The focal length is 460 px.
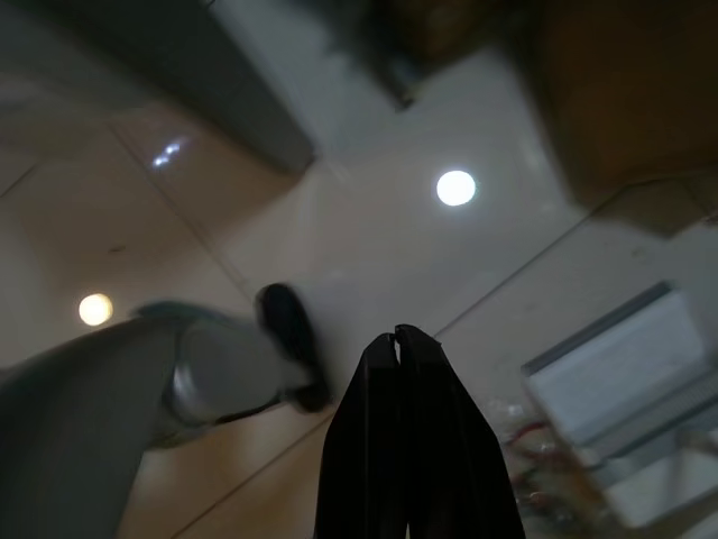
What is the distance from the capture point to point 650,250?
0.645m

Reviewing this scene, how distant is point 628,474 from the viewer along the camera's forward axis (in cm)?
58.3

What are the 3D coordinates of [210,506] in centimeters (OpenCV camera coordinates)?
(-23.0, 37.4, 69.7)

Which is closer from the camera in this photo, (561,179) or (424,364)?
(424,364)

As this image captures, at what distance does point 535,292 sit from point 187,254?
0.515 meters

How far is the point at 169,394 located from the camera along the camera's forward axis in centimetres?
26.3

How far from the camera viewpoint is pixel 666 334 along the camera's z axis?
628 millimetres

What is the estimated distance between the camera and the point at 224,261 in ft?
2.219

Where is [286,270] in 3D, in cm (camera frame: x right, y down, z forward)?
(-10.7, 0.9, 67.3)

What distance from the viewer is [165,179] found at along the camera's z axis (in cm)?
67.7

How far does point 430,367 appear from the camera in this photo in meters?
0.085

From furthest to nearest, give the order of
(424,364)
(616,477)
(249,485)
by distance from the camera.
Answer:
(249,485) > (616,477) > (424,364)

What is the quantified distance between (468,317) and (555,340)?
0.129 meters

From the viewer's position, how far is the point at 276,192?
26.28 inches

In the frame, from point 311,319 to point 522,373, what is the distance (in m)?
0.318

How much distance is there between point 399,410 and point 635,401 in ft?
2.261

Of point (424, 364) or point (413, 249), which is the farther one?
point (413, 249)

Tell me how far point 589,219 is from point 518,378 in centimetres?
25.1

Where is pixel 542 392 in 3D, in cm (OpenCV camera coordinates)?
(26.3, 18.4, 65.0)

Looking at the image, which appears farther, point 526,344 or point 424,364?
point 526,344

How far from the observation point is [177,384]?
268mm

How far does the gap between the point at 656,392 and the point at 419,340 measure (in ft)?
2.248

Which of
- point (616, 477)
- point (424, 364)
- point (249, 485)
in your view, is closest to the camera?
point (424, 364)
